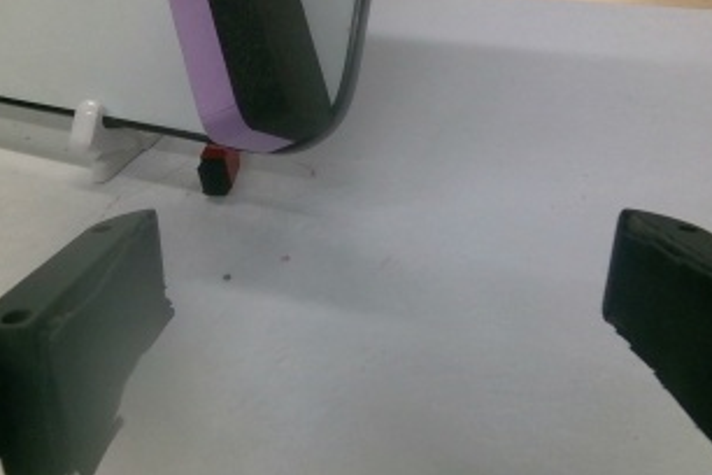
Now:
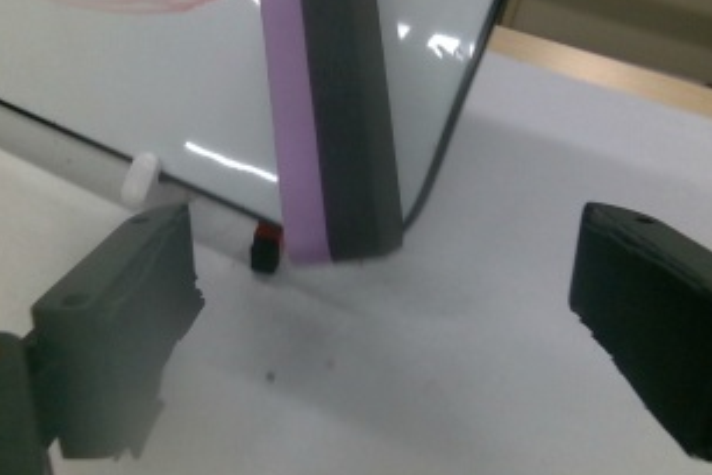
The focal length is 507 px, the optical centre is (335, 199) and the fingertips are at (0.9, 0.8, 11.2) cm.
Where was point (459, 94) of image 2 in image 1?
out of view
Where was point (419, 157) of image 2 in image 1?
[336, 39]
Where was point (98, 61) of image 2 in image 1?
[33, 29]
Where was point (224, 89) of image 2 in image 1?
[150, 26]
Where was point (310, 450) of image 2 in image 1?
[269, 331]
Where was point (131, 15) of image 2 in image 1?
out of view
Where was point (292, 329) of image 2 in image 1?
[246, 236]
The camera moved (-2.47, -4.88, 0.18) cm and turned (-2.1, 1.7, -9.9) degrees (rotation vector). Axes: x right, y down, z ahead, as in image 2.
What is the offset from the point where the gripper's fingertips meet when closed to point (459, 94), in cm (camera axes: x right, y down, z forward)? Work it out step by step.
Same point in image 1: out of view, so can't triangulate
Estimated depth ~ 17.8 cm
Right of the camera = (x - centre x) * depth / focal length = (459 - 335) * 17.8 / 507 = 4.4 cm
Down from the camera = (y - centre y) * depth / focal length = (94 - 199) * 17.8 / 507 = -3.7 cm
Offset = (right, down, depth) - fingertips = (4.4, -3.7, 17.8) - (0.9, 0.8, 11.2) = (3.5, -4.5, 6.6) cm
Is that point where the fingertips would close? no
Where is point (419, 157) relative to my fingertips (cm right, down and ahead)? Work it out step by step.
Same point in image 1: (336, 39)
Lens distortion: small
Without the rotation = (336, 39) rotated by (2.1, -1.7, 9.9) degrees = (350, 20)
Disparity in y = 20 - 157 = -137 px
Pixels from centre = 20 - 199 = -179 px
Depth = (focal length * move down - pixels from centre * move ahead) / disparity = (507 * (-4.88) - (-179) * 0.18) / (-137) = (-2474.16 - (-32.22)) / (-137) = -2441.94 / (-137) = 17.8 cm
Right of the camera = (x - centre x) * depth / focal length = (419 - 335) * 17.8 / 507 = 2.9 cm
Down from the camera = (y - centre y) * depth / focal length = (157 - 199) * 17.8 / 507 = -1.5 cm
Offset = (right, down, depth) - fingertips = (2.9, -1.5, 17.8) - (0.9, 0.8, 11.2) = (2.0, -2.3, 6.6) cm
Is that point where the fingertips would close? no
